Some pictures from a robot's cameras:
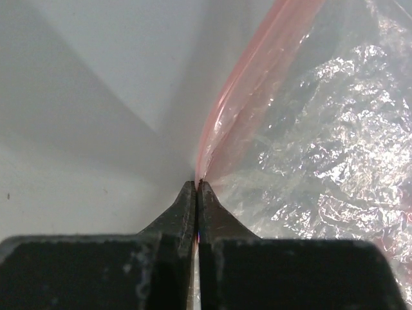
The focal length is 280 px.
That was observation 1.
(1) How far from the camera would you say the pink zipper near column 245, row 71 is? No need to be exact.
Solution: 14cm
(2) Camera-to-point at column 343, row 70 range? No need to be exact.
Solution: 15cm
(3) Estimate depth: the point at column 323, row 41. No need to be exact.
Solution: 14cm
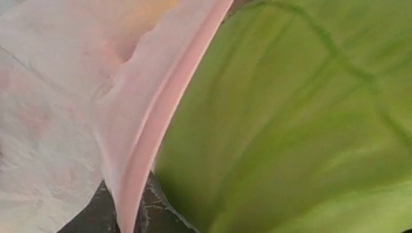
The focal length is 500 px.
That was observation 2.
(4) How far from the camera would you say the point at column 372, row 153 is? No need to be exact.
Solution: 12cm
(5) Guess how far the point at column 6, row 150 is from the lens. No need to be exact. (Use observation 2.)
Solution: 34cm
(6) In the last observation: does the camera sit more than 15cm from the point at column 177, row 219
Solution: No
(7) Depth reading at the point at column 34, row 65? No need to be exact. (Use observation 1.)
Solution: 12cm
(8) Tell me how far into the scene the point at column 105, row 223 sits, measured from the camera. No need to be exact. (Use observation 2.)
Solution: 10cm
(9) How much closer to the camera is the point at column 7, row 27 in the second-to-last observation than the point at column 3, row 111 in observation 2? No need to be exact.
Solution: 23cm
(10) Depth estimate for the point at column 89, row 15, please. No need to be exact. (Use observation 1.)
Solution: 12cm
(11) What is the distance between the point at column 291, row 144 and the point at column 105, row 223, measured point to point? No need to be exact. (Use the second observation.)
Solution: 5cm
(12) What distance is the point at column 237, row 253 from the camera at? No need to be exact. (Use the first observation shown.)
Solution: 3cm
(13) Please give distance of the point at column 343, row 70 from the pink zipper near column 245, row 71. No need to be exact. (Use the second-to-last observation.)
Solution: 5cm
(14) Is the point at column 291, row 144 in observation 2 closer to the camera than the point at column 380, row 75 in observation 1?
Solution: Yes
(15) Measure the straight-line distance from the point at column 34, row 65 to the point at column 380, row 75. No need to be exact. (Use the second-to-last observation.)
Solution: 17cm
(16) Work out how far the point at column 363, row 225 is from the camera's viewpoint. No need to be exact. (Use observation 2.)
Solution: 12cm
